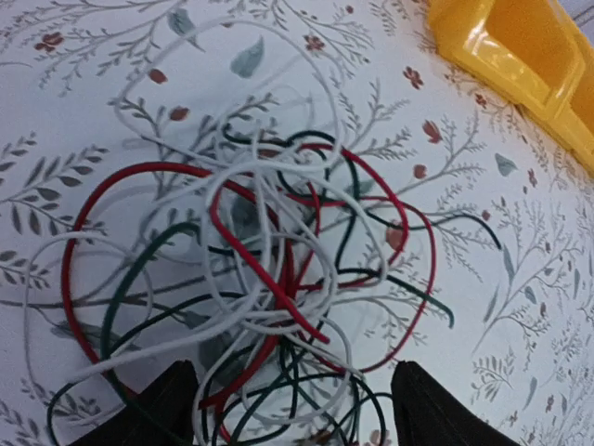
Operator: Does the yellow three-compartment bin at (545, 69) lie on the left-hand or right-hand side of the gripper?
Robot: right
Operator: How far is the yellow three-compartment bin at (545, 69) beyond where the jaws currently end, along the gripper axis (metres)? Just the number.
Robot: 0.167
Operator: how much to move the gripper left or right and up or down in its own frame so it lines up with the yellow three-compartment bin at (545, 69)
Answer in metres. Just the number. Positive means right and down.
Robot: [0.216, -0.121]
